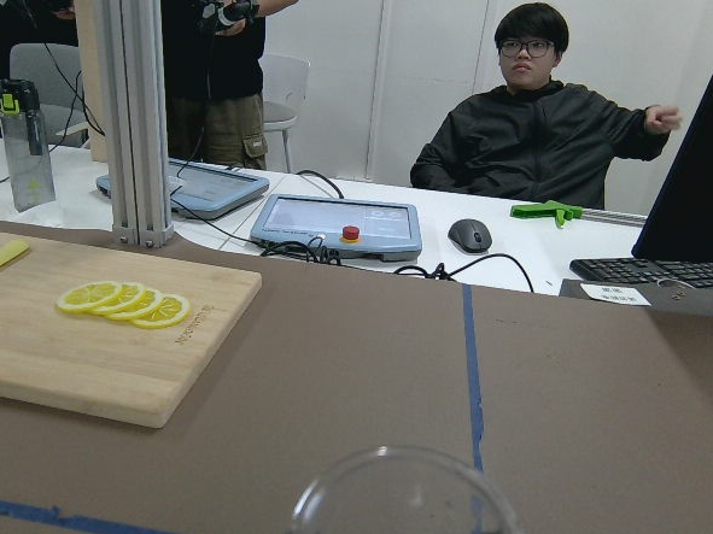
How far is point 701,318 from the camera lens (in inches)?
25.61

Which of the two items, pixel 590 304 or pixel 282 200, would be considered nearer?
pixel 590 304

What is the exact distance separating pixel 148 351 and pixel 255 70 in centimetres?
137.5

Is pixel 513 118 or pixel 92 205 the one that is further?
pixel 513 118

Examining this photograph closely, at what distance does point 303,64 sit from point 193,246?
174.2 centimetres

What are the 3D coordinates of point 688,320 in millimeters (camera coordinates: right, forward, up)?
(381, 645, -61)

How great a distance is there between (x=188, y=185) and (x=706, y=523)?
1.015 metres

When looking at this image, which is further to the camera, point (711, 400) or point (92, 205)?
point (92, 205)

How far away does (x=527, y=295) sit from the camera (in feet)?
2.172

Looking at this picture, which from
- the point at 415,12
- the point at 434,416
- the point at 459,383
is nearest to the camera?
the point at 434,416

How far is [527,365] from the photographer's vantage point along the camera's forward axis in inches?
21.09

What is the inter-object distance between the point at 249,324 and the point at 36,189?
0.669 meters

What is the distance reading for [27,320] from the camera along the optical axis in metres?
0.498

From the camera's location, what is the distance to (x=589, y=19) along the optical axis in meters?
2.265

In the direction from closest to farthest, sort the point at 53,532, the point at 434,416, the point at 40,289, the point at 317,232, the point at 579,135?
the point at 53,532 < the point at 434,416 < the point at 40,289 < the point at 317,232 < the point at 579,135

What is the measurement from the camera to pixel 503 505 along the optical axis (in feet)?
1.199

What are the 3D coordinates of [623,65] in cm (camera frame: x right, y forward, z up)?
(111.2, 232.4, 84.1)

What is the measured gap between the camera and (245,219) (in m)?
1.071

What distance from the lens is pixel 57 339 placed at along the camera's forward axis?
18.77 inches

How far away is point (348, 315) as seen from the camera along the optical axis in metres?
0.588

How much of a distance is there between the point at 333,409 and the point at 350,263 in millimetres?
499

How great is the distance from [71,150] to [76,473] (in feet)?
4.042

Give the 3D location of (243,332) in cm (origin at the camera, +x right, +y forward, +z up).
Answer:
(-11.0, 54.2, -6.3)
